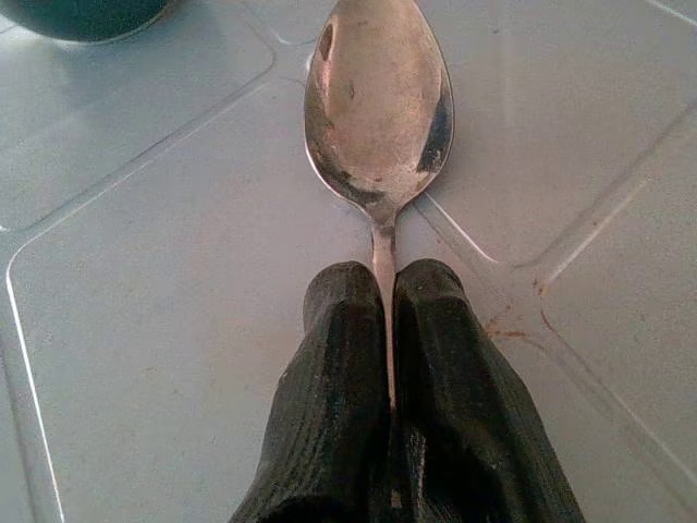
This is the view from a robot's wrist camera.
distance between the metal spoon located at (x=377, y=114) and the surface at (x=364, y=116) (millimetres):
4
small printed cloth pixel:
not visible
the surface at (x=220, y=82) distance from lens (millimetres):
139
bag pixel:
bag not found
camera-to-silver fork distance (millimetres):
not in frame
